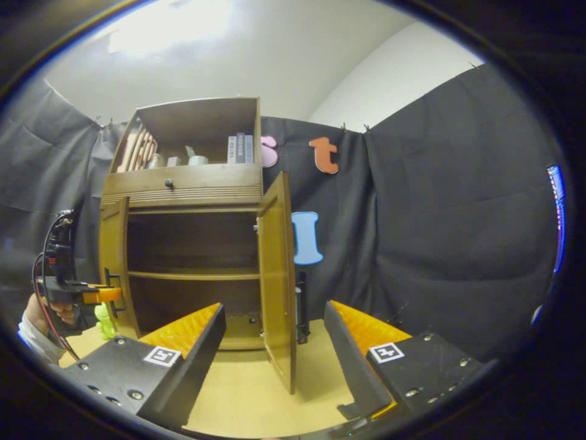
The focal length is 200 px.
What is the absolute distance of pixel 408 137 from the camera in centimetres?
103.8

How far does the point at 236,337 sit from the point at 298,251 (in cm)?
59.3

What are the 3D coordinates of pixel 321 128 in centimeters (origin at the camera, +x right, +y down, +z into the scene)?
(23.5, -78.9, 133.1)

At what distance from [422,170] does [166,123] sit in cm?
143.4

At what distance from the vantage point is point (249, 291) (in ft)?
2.960

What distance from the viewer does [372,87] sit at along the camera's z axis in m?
1.420

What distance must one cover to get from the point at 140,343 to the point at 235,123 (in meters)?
1.053

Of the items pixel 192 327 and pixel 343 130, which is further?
pixel 343 130

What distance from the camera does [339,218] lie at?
1186 millimetres

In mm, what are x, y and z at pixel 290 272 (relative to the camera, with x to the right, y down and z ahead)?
(-2, 94, 297)

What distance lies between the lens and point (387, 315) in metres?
0.993

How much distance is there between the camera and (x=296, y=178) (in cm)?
115.7

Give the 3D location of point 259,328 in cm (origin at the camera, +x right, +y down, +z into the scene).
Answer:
(-13.1, 52.7, 71.2)

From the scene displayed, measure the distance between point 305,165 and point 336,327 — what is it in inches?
46.40

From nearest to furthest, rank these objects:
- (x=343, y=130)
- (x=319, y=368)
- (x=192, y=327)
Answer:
(x=192, y=327), (x=319, y=368), (x=343, y=130)

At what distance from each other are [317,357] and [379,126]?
1.690 m

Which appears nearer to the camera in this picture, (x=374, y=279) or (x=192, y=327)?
(x=192, y=327)

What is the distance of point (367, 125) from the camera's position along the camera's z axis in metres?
1.499

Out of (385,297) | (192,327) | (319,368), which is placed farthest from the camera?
(385,297)

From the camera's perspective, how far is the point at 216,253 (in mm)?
869

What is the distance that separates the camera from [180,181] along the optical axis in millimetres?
524

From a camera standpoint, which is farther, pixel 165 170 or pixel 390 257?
pixel 390 257

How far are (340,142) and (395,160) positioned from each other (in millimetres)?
446
